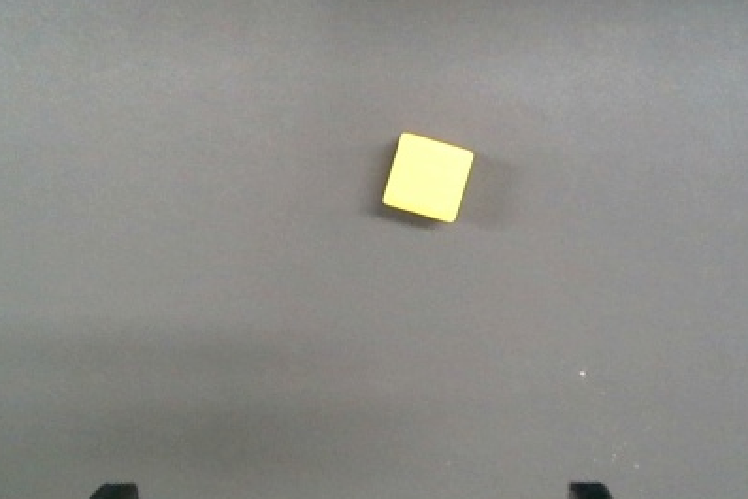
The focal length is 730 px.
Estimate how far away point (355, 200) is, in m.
0.543
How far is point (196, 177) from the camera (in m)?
0.545
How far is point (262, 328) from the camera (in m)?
0.561
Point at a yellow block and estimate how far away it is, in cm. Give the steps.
Location: (430, 172)
Endpoints: (417, 214), (438, 142)
Size in the image = √((438 − 417)² + (214 − 142)²) = 75 px
Actual size ≈ 5.0 cm
Depth = focal length × actual size ÷ size in the image = 730 × 5.0 ÷ 75 = 48.7 cm
